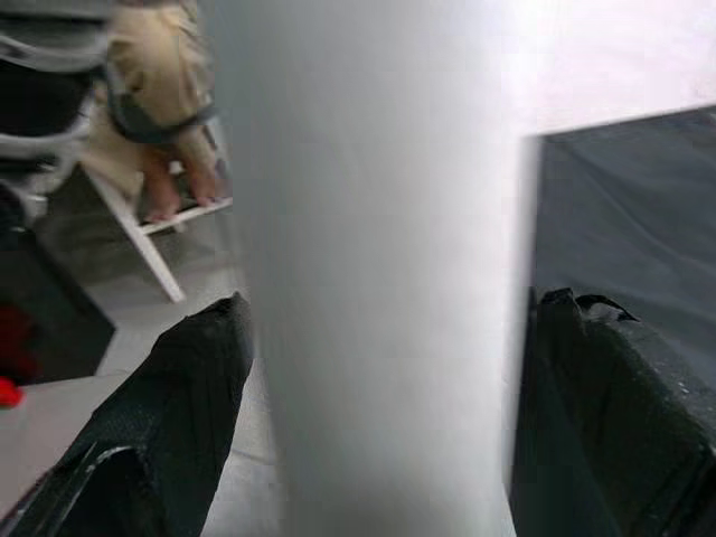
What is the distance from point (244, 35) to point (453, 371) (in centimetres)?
5.9

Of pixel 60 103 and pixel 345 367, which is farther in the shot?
pixel 60 103

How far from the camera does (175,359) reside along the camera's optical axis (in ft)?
0.27

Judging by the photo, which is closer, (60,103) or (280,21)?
(280,21)

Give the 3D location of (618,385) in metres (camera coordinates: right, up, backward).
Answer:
(0.040, -0.019, -0.070)

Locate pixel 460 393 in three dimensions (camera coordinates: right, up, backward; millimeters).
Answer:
(16, -21, -73)

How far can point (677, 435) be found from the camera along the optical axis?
0.220 feet

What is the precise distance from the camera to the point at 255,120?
3.00 inches

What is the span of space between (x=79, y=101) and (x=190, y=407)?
0.20m

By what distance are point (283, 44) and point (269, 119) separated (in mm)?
12

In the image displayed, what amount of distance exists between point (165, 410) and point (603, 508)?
70 mm

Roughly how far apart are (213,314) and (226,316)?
0.01 meters

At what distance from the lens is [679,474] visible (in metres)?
0.06

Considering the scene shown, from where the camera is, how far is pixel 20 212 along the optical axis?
9.36 inches

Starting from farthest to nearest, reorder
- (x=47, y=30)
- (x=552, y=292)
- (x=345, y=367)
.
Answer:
(x=47, y=30)
(x=552, y=292)
(x=345, y=367)

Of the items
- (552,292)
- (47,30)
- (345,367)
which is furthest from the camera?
(47,30)

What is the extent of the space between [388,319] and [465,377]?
1.9cm

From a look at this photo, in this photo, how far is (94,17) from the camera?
192 mm

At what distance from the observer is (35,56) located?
192 mm

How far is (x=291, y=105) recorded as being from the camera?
7.2 centimetres

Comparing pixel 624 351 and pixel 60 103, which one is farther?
pixel 60 103

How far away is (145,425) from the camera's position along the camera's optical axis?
65mm

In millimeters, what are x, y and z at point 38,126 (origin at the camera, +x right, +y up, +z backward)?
(-147, 62, -208)
